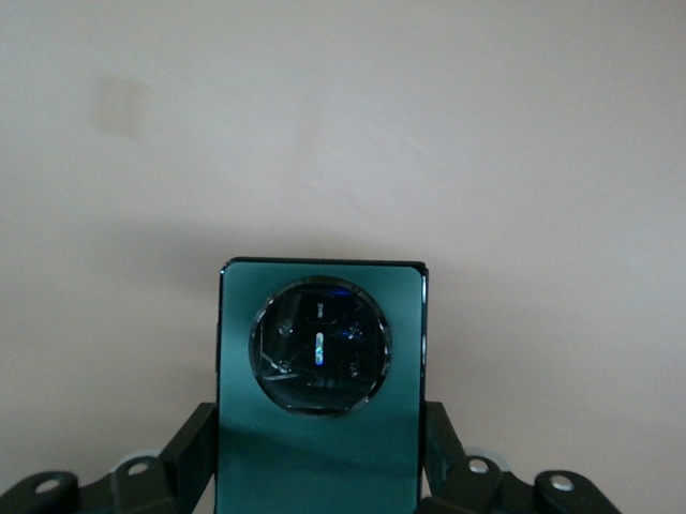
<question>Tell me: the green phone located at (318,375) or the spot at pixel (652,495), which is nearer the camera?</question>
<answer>Between the green phone located at (318,375) and the spot at pixel (652,495), the one that comes first in depth is the green phone located at (318,375).</answer>
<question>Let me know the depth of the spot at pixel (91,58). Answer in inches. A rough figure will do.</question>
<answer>The spot at pixel (91,58) lies at roughly 8 inches from the camera.</answer>
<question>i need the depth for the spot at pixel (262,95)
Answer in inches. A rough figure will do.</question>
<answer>In this image, the depth of the spot at pixel (262,95) is roughly 8 inches.</answer>
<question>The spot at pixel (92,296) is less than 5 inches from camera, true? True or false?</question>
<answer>False.</answer>
